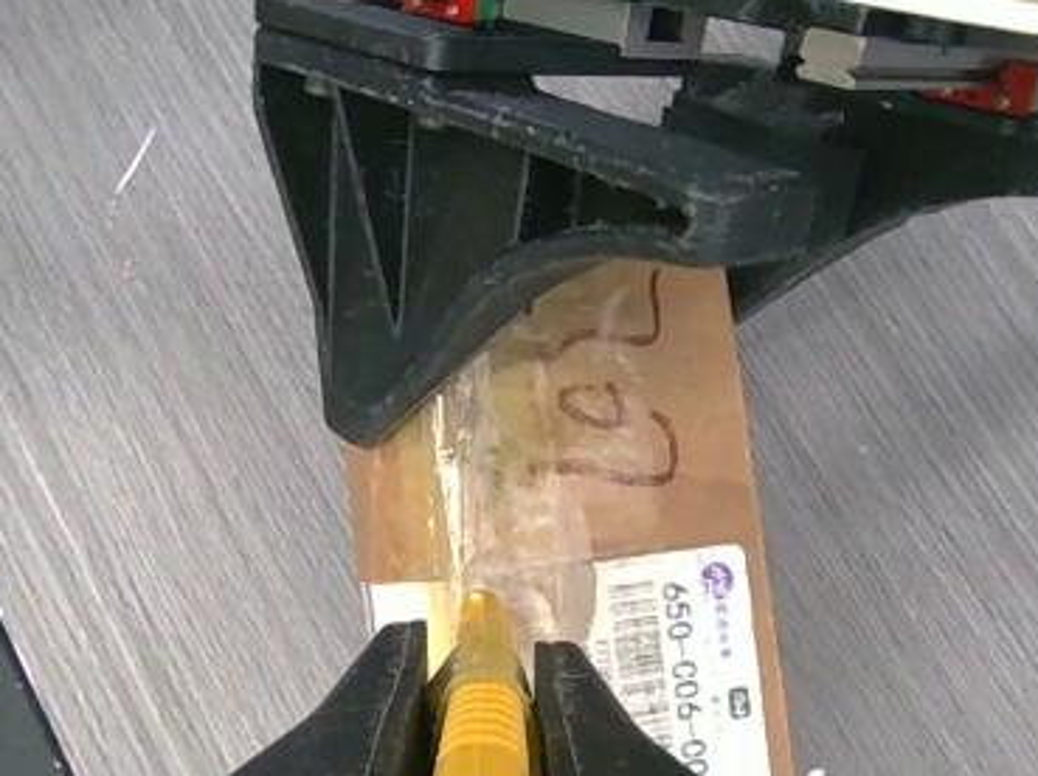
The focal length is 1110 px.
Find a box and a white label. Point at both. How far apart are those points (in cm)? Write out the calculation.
Box: at (572, 476), depth ≈ 22.6 cm
White label: at (673, 645), depth ≈ 23.7 cm
Offset in the image plane ≈ 4.2 cm
Depth offset = 23.7 - 22.6 = 1.1 cm
Total distance = √(offset in the image plane² + depth offset²) = √(4.2² + 1.1²) = 4.3 cm
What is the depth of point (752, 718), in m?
0.238
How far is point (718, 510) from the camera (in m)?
0.240
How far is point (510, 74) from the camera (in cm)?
16.3
